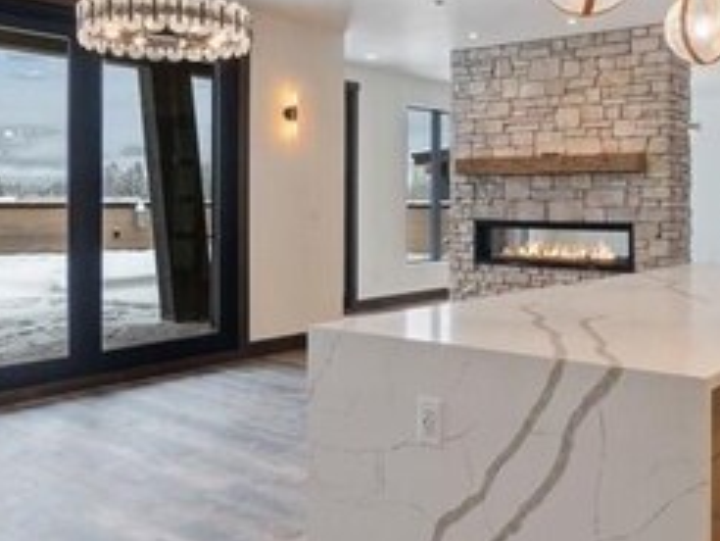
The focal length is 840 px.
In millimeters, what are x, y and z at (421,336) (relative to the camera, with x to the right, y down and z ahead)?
(169, 166, 2235)

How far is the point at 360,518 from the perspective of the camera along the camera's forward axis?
237 cm

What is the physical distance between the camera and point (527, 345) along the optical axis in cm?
208

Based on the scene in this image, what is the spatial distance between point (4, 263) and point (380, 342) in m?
4.01

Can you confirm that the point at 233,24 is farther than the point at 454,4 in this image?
No

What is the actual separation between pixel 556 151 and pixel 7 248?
4.50 metres

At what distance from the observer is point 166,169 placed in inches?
251

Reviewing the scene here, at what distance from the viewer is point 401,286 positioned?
9876 mm

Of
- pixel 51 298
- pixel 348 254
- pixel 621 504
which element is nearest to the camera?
pixel 621 504

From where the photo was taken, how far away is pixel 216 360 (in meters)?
6.56

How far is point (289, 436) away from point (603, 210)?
12.4ft

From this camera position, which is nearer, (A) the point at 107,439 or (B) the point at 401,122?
(A) the point at 107,439

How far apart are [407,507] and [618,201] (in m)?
5.34

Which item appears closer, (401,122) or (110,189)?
(110,189)

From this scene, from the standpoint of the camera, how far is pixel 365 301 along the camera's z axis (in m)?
9.43

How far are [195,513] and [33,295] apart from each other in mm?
2725

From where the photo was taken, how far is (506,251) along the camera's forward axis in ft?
25.8

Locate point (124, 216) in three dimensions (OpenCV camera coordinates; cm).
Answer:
(-163, -40, 602)

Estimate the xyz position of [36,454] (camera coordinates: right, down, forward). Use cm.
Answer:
(-158, 88, 439)

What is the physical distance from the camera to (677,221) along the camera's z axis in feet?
22.3

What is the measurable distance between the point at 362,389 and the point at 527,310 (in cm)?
66

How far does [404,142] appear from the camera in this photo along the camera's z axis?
976 centimetres

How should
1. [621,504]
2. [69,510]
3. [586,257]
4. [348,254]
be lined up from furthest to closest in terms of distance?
[348,254] → [586,257] → [69,510] → [621,504]
